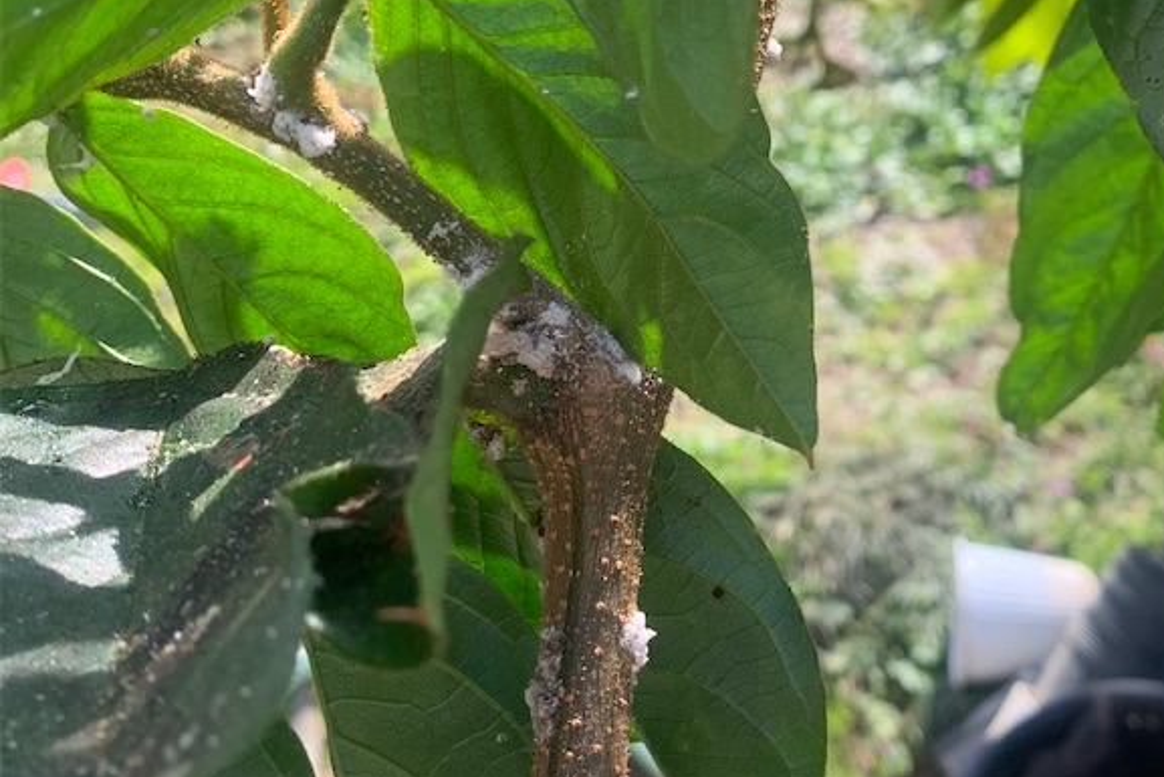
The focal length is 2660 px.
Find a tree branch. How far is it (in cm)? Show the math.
Position in the image: (325, 156)
Endpoints: (156, 65), (495, 247)
Size in pixels = √((495 - 156)² + (247 - 65)²) = 385 px
True size ≈ 8.0 cm
Distance = focal length · true size / size in pixels = 2660 · 8.0 / 385 = 55.3 cm
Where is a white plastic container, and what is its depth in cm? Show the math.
Position in the image: (1009, 610)
Endpoints: (947, 667), (1072, 558)
Size in pixels = √((1072 - 947)² + (667 - 558)²) = 166 px
True size ≈ 11.3 cm
Distance = focal length · true size / size in pixels = 2660 · 11.3 / 166 = 181.1 cm
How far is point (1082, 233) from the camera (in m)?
0.76
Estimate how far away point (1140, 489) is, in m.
2.05
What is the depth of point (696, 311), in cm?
55.3
